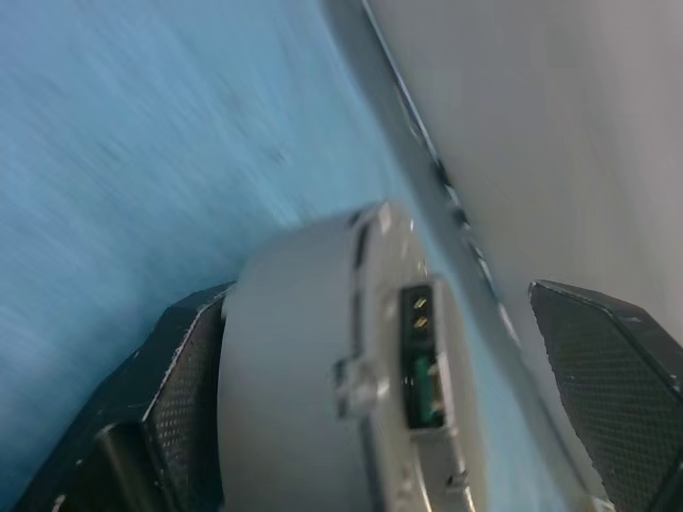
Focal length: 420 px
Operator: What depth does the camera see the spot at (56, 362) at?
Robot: 7.0 cm
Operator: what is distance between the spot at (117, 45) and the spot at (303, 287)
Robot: 8.8 cm
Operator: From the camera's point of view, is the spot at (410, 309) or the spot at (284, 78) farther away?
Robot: the spot at (284, 78)
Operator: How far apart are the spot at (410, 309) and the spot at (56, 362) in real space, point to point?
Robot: 6.5 cm
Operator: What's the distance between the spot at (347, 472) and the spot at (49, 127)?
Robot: 8.8 cm
